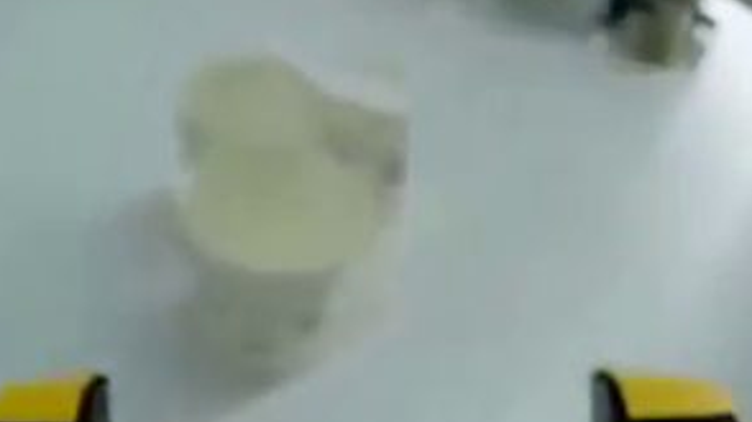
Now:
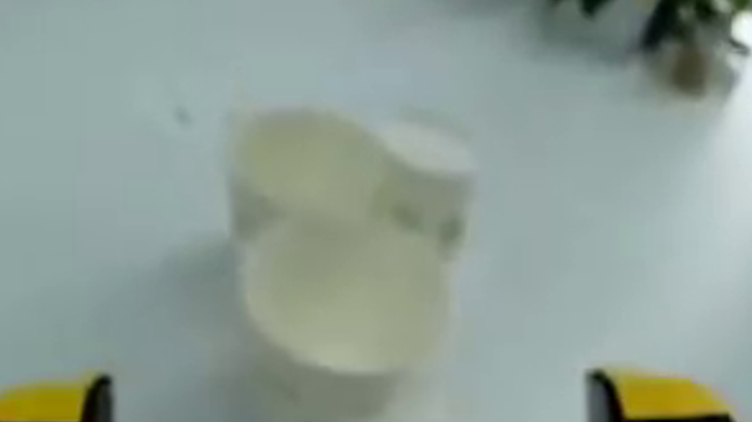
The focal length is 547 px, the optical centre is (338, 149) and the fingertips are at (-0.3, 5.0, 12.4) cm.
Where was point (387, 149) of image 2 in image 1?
[323, 94]
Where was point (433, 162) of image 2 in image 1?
[368, 101]
